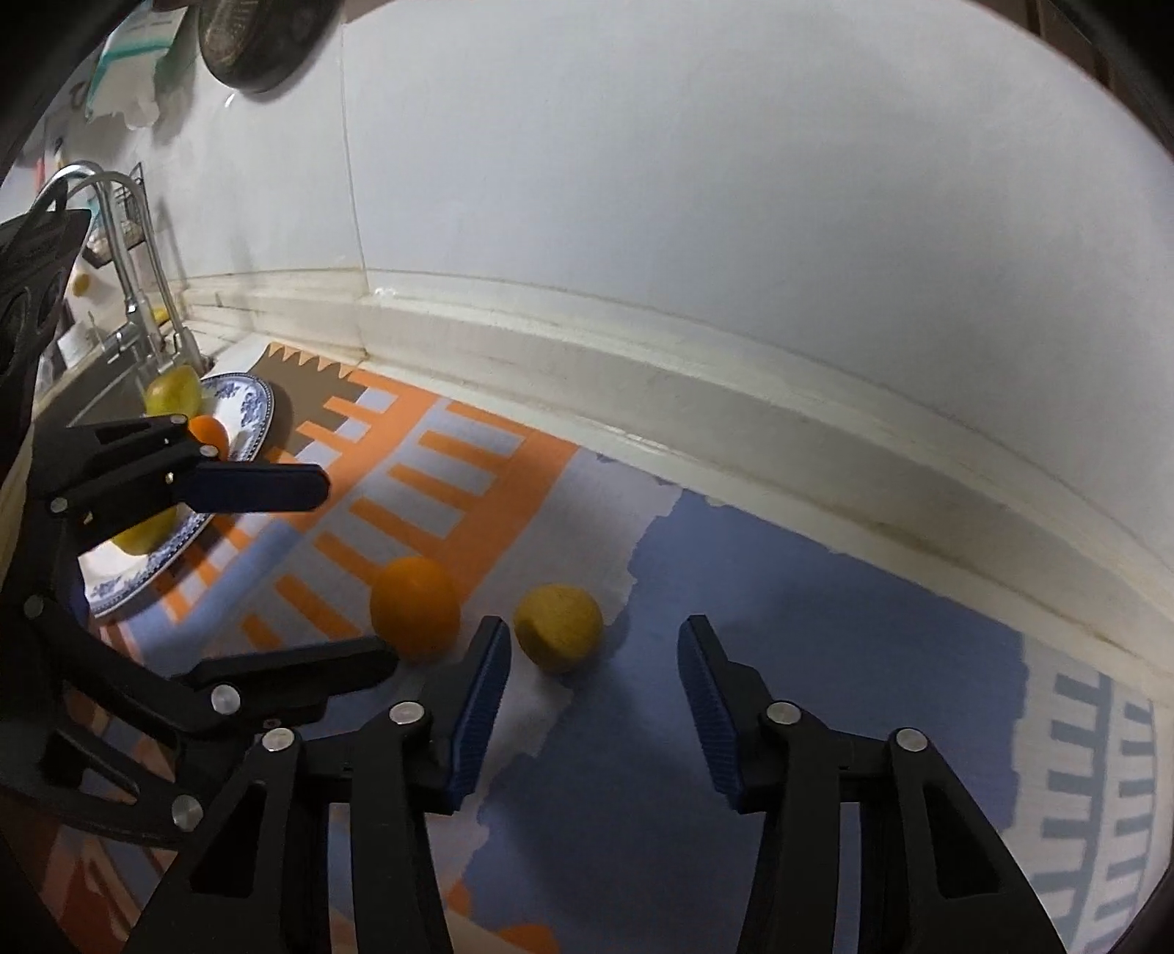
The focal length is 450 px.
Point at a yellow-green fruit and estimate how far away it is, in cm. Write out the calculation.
Pixel: (556, 621)
Edges: (527, 655), (589, 593)
Size in the image = √((589 − 527)² + (655 − 593)²) = 88 px
Real size ≈ 2.7 cm
Distance from the camera = focal length × real size ÷ size in the image = 450 × 2.7 ÷ 88 = 13.8 cm
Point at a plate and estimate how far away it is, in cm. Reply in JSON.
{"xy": [238, 402], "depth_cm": 23.4}
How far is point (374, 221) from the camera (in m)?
0.219
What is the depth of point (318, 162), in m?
0.196
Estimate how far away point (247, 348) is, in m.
0.319
